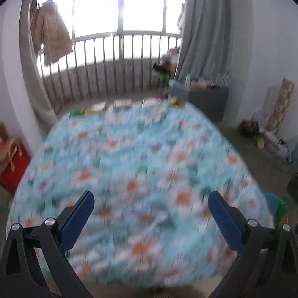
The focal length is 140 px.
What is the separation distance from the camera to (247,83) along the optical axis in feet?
3.578

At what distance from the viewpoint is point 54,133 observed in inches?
16.21

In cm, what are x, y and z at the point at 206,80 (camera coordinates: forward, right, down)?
(124.6, 58.2, -70.8)

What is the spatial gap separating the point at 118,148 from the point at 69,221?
286mm

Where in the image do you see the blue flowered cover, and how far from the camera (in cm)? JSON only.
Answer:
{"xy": [131, 174], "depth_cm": 28.0}

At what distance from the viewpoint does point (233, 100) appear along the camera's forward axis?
4.282ft

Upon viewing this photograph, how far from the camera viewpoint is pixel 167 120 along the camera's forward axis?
449mm

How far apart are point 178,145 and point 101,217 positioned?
24.9cm

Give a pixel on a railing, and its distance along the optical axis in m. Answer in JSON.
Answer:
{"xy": [112, 69], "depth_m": 1.957}

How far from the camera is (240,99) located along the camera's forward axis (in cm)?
121.8

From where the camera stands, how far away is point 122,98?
2.040m

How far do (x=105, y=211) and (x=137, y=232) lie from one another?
2.64 inches

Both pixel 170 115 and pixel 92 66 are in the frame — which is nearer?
pixel 170 115

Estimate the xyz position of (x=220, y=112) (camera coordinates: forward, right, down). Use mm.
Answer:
(1380, 788, -407)

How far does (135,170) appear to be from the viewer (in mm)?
288

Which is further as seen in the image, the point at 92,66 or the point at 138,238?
the point at 92,66

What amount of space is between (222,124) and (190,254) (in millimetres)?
1570

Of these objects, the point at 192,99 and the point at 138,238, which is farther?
the point at 192,99

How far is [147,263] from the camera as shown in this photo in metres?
0.145
